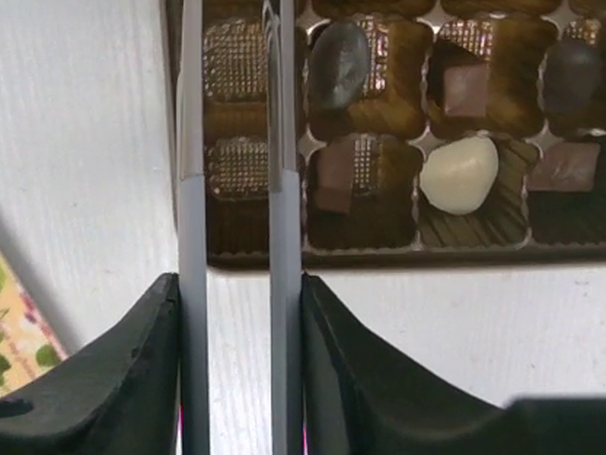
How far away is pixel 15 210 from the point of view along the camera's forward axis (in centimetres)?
27.5

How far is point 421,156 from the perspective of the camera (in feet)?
0.862

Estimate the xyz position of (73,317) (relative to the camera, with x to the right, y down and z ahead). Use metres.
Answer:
(-0.113, 0.044, 0.301)

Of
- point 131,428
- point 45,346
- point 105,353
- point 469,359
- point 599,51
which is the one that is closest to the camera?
point 131,428

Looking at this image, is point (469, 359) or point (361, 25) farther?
point (469, 359)

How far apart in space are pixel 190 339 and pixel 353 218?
138 millimetres

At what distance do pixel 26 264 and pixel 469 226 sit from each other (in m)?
0.200

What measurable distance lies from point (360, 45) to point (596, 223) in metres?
0.119

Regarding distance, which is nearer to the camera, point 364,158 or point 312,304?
point 312,304

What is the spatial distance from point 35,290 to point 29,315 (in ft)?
0.041

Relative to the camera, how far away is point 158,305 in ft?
0.382

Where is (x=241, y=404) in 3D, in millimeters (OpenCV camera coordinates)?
(-33, 93, 332)

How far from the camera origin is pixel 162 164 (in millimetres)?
273

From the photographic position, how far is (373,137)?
25.9cm

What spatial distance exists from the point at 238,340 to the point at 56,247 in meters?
0.100

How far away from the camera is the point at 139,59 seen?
254 millimetres

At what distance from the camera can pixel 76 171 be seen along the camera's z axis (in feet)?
0.888

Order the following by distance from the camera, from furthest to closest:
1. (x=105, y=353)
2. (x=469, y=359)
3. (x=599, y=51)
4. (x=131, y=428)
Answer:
1. (x=469, y=359)
2. (x=599, y=51)
3. (x=105, y=353)
4. (x=131, y=428)

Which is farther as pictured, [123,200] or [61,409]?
[123,200]

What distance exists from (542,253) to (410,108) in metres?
0.075

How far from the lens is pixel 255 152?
0.265 m

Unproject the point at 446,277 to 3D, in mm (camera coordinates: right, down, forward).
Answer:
(69, 24, 313)

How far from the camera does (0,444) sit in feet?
0.132
